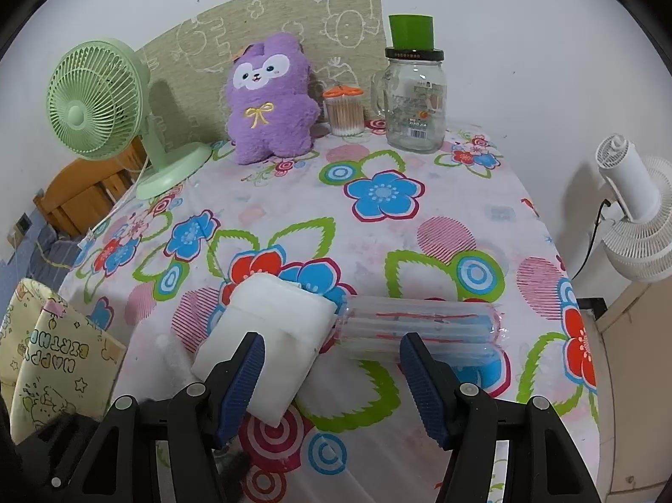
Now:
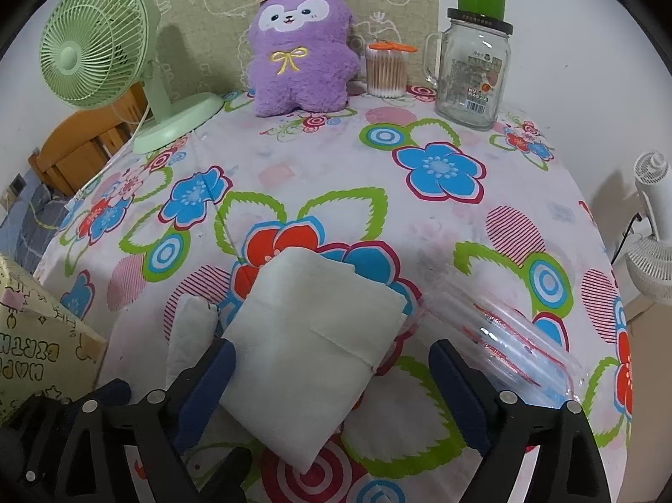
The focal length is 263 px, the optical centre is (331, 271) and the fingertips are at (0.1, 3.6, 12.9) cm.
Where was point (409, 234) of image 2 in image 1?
[350, 250]
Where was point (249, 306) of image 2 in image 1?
[229, 313]
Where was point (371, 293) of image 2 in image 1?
[311, 300]
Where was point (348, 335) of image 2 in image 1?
[297, 328]
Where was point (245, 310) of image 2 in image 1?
[226, 316]
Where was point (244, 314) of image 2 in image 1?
[225, 319]
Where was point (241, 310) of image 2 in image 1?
[223, 316]
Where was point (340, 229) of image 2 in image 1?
[297, 252]
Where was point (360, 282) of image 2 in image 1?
[303, 293]
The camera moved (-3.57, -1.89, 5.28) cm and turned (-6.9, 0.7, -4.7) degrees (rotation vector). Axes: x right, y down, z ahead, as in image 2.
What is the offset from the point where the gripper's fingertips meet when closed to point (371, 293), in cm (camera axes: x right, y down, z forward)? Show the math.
Match in image 1: (311, 300)
Lens distortion: small
Corrected for the turn = (311, 300) rotated by (6.9, -0.7, 4.7) degrees = (307, 266)
Shift in x = 307 - 371 = -64 px
Pixels from centre = 307 - 331 = -24 px
Depth = (focal length * move right - pixels from centre * move ahead) / shift = (263 * (-3.57) - (-24) * 5.28) / (-64) = (-938.91 - (-126.72)) / (-64) = -812.19 / (-64) = 12.7 cm
Right of the camera = (x - centre x) * depth / focal length = (371 - 331) * 12.7 / 263 = 1.9 cm
Down from the camera = (y - centre y) * depth / focal length = (293 - 271) * 12.7 / 263 = 1.1 cm
From the fingertips = (right, down, depth) - fingertips = (1.9, 1.1, 12.7) - (0.1, 3.6, 12.9) = (1.8, -2.5, -0.2) cm
Would the fingertips close on that exact spot? no
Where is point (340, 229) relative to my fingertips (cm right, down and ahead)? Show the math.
Match in image 1: (297, 252)
Lens distortion: small
Corrected for the turn = (297, 252) rotated by (6.9, -0.7, 4.7) degrees = (296, 217)
Shift in x = 296 - 340 = -44 px
Pixels from centre = 296 - 331 = -35 px
Depth = (focal length * move right - pixels from centre * move ahead) / shift = (263 * (-3.57) - (-35) * 5.28) / (-44) = (-938.91 - (-184.8)) / (-44) = -754.11 / (-44) = 17.1 cm
Right of the camera = (x - centre x) * depth / focal length = (340 - 331) * 17.1 / 263 = 0.6 cm
Down from the camera = (y - centre y) * depth / focal length = (229 - 271) * 17.1 / 263 = -2.7 cm
From the fingertips = (right, down, depth) - fingertips = (0.6, -2.7, 17.1) - (0.1, 3.6, 12.9) = (0.5, -6.3, 4.2) cm
Would the fingertips close on that exact spot? no
